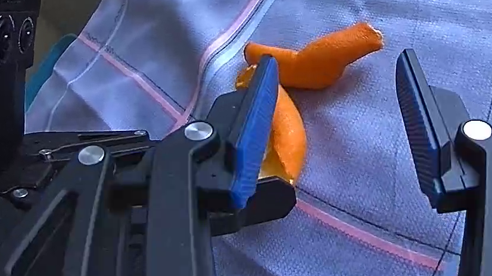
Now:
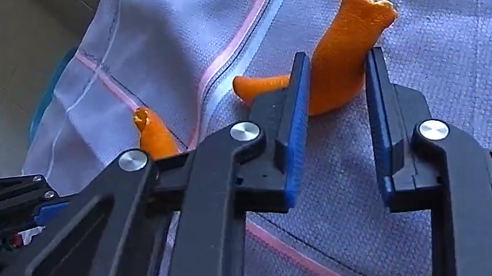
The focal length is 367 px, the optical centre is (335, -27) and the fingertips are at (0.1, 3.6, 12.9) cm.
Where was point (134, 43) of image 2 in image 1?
[139, 29]
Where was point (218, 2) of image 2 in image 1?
out of view
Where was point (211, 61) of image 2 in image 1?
[211, 42]
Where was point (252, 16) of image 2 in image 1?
[247, 11]
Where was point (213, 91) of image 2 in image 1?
[212, 63]
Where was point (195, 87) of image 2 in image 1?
[197, 61]
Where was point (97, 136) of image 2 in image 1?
[102, 103]
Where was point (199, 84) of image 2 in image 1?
[201, 59]
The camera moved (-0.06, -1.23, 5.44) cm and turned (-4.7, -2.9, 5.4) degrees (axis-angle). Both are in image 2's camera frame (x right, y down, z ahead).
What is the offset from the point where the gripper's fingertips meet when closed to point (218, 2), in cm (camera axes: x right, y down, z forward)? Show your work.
In image 1: out of view, so can't triangulate
Estimated depth ≈ 20.3 cm
Right of the camera ≈ -6.7 cm
Down from the camera ≈ 1.7 cm
Offset = (right, down, depth) − fingertips = (-6.7, 1.7, 20.3) − (0.1, 3.6, 12.9) = (-6.8, -1.9, 7.4) cm
Between the fingers? no
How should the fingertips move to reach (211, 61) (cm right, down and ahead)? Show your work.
In image 1: (211, 42)
Lens distortion: small
With the camera's turn undone = (211, 42) rotated by (4.7, 2.9, -5.4) degrees = (238, 21)
Parallax in y = 21 − 61 = -40 px
Pixels from centre = 21 − (-27) = 48 px
Depth = (focal length × move down − pixels from centre × move ahead) / parallax = (367 × (-1.23) − 48 × 5.44) / (-40) = (-451.41 − 261.12) / (-40) = -712.53 / (-40) = 17.8 cm
Right of the camera ≈ -6.4 cm
Down from the camera ≈ 4.5 cm
Offset = (right, down, depth) − fingertips = (-6.4, 4.5, 17.8) − (0.1, 3.6, 12.9) = (-6.5, 0.9, 4.9) cm
Between the fingers? no
